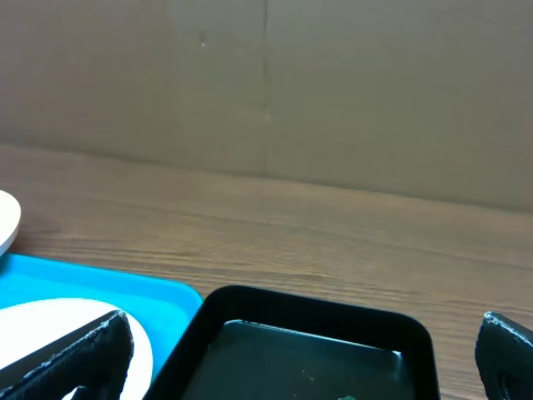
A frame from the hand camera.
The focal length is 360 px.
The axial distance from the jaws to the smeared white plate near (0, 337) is 138 mm.
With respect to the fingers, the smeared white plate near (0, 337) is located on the left.
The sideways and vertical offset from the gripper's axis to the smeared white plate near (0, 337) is 240 mm left and 146 mm down.
